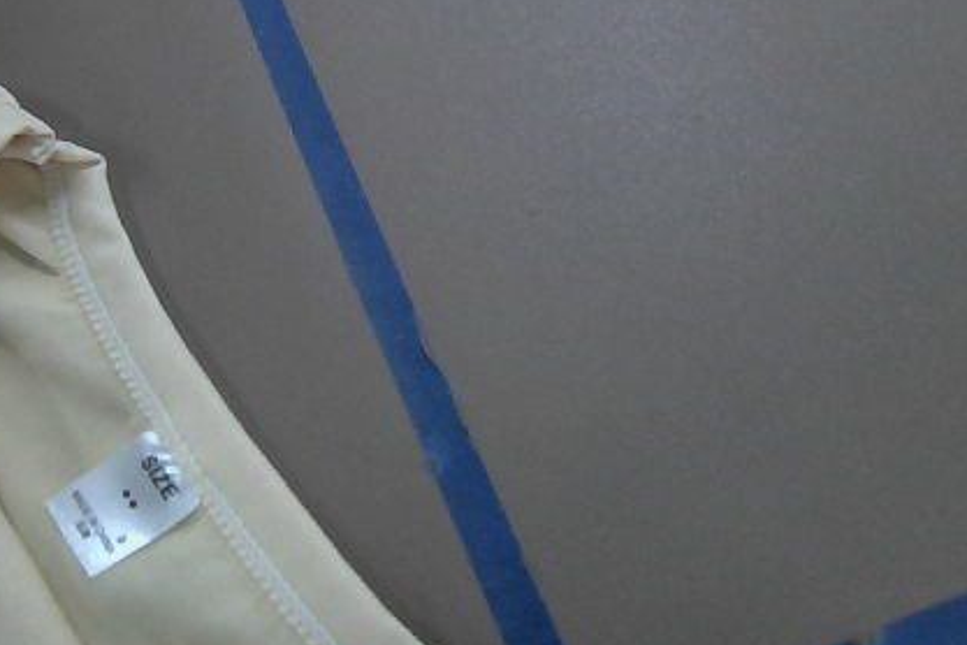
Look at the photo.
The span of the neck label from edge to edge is 27 mm.
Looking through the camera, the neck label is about 224 mm away.
